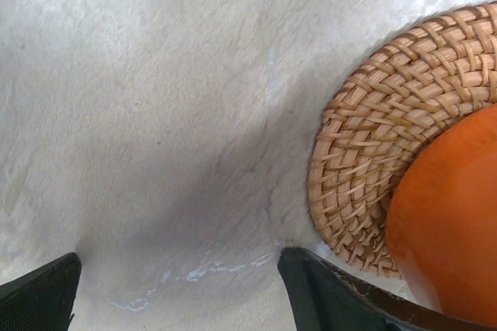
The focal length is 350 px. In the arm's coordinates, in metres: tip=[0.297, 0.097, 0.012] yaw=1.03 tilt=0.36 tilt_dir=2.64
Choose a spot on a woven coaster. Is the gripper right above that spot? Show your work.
Woven coaster: at (467, 61)
Spot straight below the gripper: (187, 257)
Gap right in the picture ≈ 0.089 m
Gap up in the picture ≈ 0.079 m
Picture right, in the arm's axes = (cos(yaw), sin(yaw)) = (cos(1.03), sin(1.03)) = (0.515, 0.857)
Picture up, in the arm's axes = (-sin(yaw), cos(yaw)) = (-0.857, 0.515)
Move = gap right × picture right + gap up × picture up = 0.089 × (0.515, 0.857) + 0.079 × (-0.857, 0.515) = (-0.022, 0.117) m
Goal = tip + move = (0.297, 0.097) + (-0.022, 0.117) = (0.275, 0.214) m
Length of the move = √((-0.022)² + 0.117²) = 0.119 m
Lined up (within 0.02 m)? 0.119 ≥ 0.02, so no
